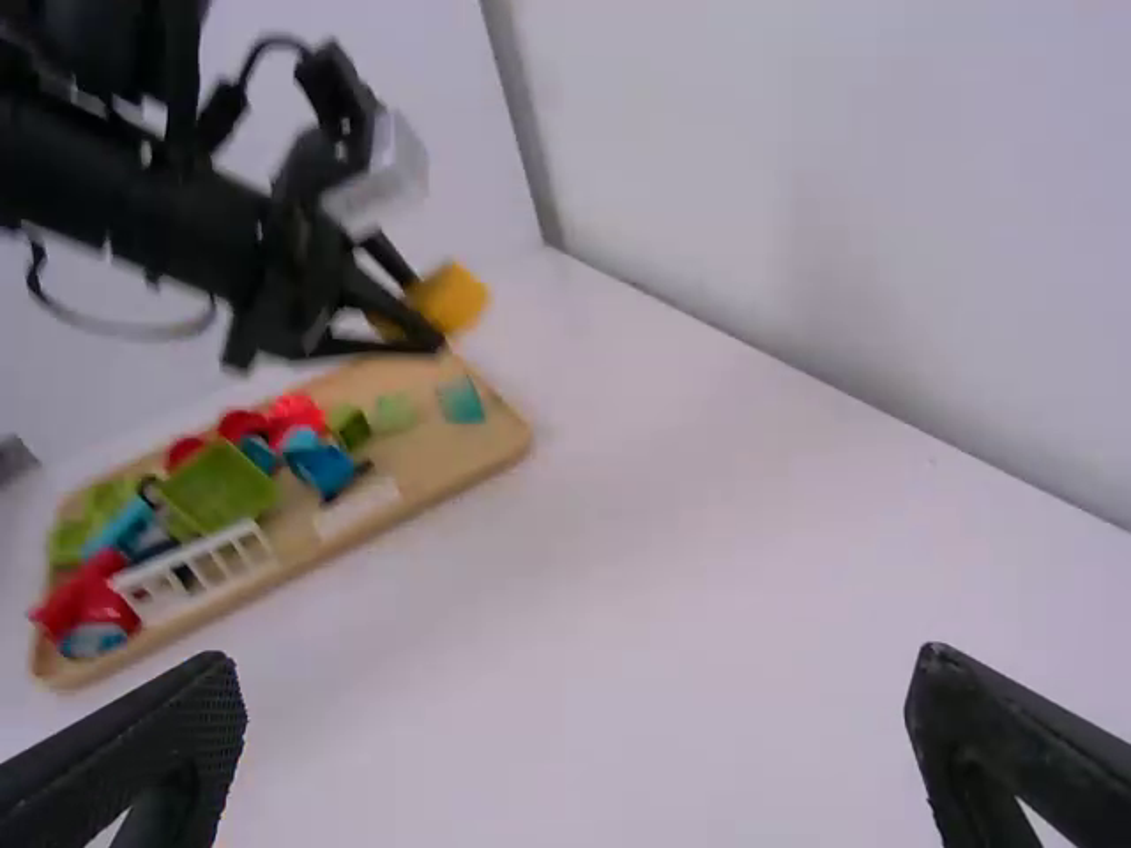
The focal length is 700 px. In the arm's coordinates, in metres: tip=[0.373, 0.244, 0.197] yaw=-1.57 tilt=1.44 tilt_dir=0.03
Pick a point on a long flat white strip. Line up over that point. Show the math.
Long flat white strip: pixel (361, 511)
Going straight down, the gripper lands: below the picture
Error right in the picture ≈ -0.208 m
Error up in the picture ≈ 0.331 m
Picture right, in the arm's axes = (cos(yaw), sin(yaw)) = (cos(-1.57), sin(-1.57)) = (0.001, -1.000)
Picture up, in the arm's axes = (-sin(yaw), cos(yaw)) = (1.000, 0.001)
Move = error right · picture right + error up · picture up = -0.208 · (0.001, -1.000) + 0.331 · (1.000, 0.001) = (0.331, 0.208) m
Goal = tip + move = (0.373, 0.244) + (0.331, 0.208) = (0.704, 0.452) m
Length of the move = √(0.331² + 0.208²) = 0.391 m
Lined up before the move (within 0.02 m)? 0.391 ≥ 0.02, so no
